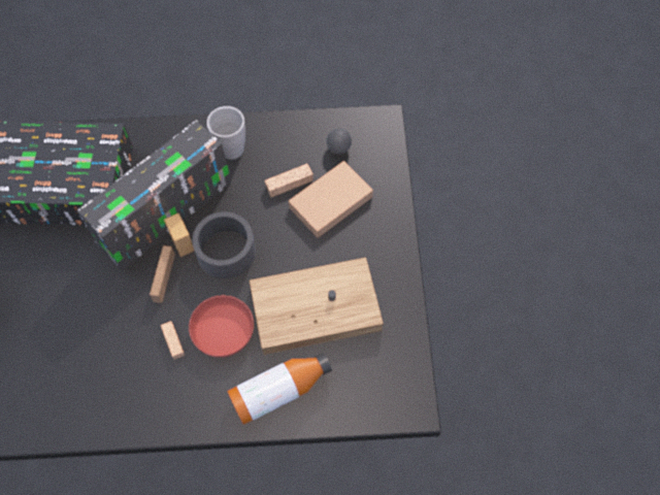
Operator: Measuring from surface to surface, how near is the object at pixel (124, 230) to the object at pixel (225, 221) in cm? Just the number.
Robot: 4.5
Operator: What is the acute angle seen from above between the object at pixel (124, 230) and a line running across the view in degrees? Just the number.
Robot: 45
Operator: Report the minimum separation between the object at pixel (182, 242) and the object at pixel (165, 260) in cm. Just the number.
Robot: 0.7
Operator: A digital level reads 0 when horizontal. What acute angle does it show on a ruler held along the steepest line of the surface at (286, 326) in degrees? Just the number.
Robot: 0
